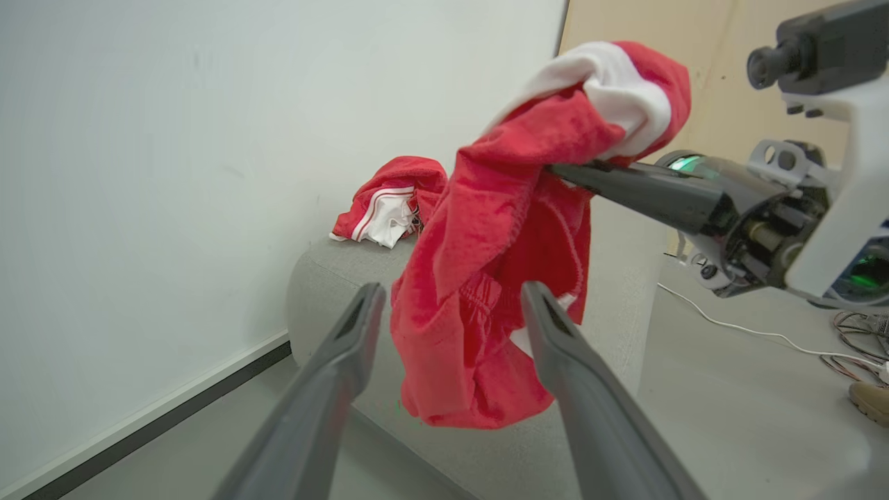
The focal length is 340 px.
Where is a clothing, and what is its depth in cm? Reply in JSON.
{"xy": [393, 202], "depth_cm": 55.5}
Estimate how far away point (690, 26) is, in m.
1.17
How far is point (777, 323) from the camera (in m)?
1.13
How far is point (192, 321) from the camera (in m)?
0.59
